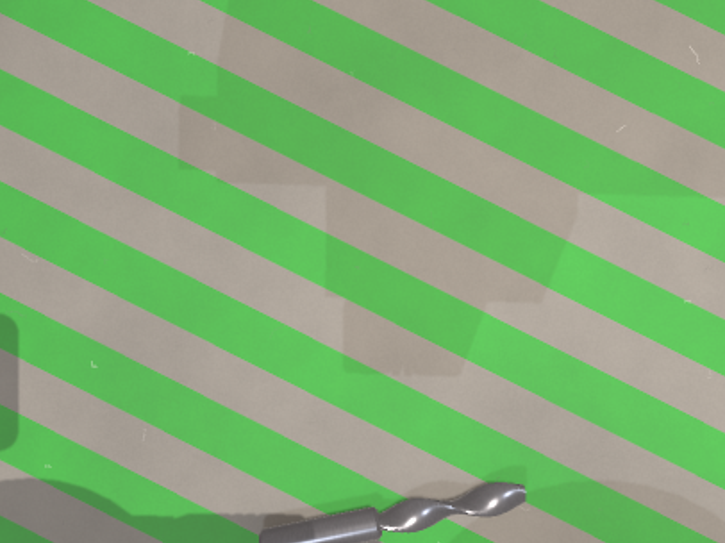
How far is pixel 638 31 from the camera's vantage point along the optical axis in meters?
0.239

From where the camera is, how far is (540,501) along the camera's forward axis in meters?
0.234

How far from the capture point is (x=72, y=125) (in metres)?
0.240

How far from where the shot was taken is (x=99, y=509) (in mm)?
236

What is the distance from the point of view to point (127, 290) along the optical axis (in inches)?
9.38

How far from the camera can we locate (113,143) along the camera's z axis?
0.240 metres

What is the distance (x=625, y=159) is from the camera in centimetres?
23.7

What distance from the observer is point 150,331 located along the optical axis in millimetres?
238

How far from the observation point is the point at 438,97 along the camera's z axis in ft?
0.784
